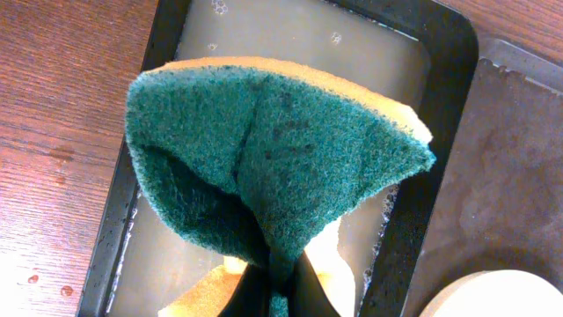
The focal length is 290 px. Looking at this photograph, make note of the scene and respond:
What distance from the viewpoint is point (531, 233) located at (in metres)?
0.258

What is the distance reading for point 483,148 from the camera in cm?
23.8

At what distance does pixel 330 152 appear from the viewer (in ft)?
0.235

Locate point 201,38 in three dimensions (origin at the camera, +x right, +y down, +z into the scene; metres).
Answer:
(-0.051, -0.076, 0.178)

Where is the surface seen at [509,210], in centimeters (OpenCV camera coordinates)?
(20.1, 4.5, 25.0)

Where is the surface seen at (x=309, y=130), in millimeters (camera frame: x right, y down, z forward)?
(7, -7, 71)

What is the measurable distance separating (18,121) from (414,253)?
0.840ft

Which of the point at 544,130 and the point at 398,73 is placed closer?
the point at 398,73

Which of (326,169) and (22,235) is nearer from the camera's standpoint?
(326,169)

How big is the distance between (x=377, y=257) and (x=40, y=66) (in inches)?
10.05

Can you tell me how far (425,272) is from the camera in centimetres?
23.6

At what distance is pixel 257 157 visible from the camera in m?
0.075

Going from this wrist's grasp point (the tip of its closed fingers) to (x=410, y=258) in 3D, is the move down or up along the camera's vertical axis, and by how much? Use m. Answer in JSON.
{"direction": "down", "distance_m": 0.033}

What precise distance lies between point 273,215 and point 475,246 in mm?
246

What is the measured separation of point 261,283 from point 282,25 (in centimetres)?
16.9

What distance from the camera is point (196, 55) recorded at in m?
0.179

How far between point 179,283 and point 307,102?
17.1 cm

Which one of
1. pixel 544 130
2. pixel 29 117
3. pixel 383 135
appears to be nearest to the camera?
pixel 383 135

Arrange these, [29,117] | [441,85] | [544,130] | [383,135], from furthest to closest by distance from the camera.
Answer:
[544,130] > [441,85] > [29,117] > [383,135]

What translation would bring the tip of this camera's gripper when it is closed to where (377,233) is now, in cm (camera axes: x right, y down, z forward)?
(7.4, 2.4, 12.3)

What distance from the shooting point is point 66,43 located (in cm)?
16.6

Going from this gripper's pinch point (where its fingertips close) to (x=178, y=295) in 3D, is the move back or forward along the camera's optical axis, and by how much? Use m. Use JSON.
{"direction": "forward", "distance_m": 0.094}

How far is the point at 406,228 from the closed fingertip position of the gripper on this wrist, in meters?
0.138

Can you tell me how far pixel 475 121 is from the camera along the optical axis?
0.769 ft

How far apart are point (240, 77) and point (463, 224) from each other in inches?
9.77

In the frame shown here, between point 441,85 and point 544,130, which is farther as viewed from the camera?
point 544,130

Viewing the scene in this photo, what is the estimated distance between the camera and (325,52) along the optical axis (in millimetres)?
197
